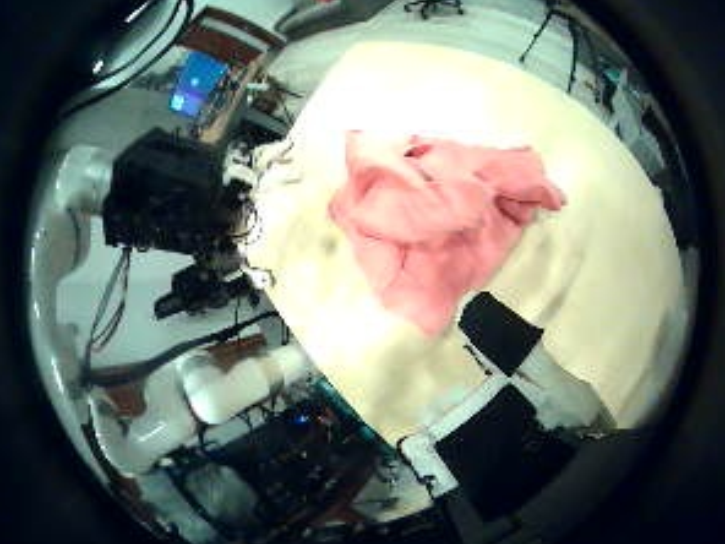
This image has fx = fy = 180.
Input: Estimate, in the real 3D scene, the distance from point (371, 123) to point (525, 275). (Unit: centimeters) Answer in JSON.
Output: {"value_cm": 37.0}
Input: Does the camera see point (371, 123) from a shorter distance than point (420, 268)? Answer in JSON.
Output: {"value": false}
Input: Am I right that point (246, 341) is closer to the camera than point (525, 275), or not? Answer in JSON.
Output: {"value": false}
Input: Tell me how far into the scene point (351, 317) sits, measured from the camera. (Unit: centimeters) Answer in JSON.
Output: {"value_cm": 34.8}
